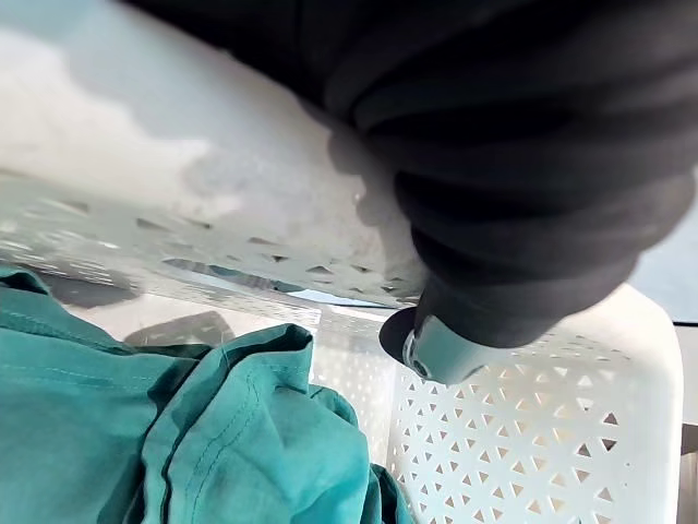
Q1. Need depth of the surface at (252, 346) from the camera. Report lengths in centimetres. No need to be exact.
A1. 16 cm

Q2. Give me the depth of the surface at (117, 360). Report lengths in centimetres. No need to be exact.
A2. 13 cm

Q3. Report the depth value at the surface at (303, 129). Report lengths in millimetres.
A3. 58 mm

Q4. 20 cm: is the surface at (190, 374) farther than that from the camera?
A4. no

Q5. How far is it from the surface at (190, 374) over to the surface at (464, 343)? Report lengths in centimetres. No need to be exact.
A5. 12 cm

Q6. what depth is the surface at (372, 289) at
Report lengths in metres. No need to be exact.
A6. 0.09 m

